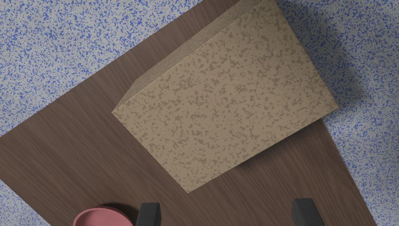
**The box seen at (225, 95): less than 41 cm from camera? Return a boolean.**
True

**From where the camera sits, does the spot at pixel (116, 20) lie nearer than the spot at pixel (235, 177)? Return a boolean.**
True

**Does the camera see the spot at pixel (118, 12) at a greater distance than the spot at pixel (51, 200)? Return a boolean.**
False

**Depth estimate for the spot at pixel (311, 185), please. (Unit: centimetres) Reply in plain English.**
The spot at pixel (311, 185) sits about 38.6 cm away.

**Give me the direct distance from the spot at pixel (235, 177) to the box seen at (225, 95). (Unit: centimetres) Reply in plain English.**
17.6 cm

**How far is the spot at pixel (100, 113) from me, looking through this camera (centimetres)? Reply in plain English.**
Roughly 35.5 cm.

